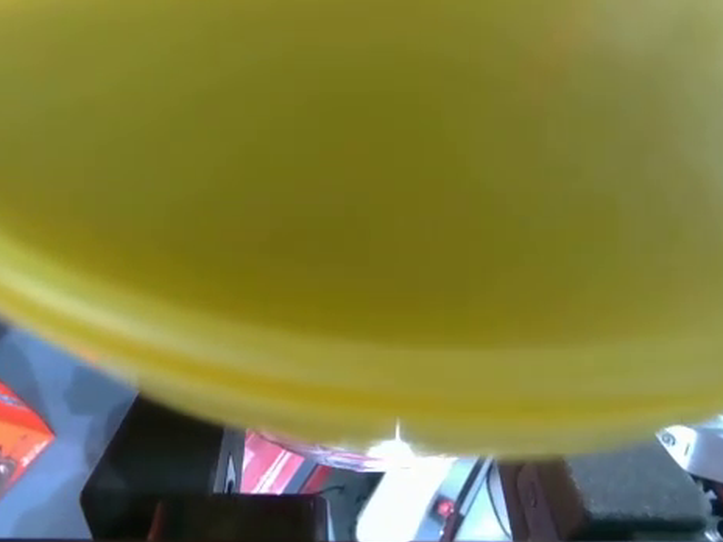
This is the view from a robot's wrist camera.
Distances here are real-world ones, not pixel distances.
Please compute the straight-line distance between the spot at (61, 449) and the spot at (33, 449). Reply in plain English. Roughly 0.012 meters.
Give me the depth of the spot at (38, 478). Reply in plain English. Estimated at 0.217 meters.
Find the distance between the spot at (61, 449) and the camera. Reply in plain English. The depth is 0.223 meters.
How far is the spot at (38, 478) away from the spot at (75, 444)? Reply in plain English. Just about 0.021 meters.
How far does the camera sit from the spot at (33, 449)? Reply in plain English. Close to 0.215 meters.
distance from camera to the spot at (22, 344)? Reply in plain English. The depth is 0.241 meters.
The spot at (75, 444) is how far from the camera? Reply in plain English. Maybe 0.224 meters.
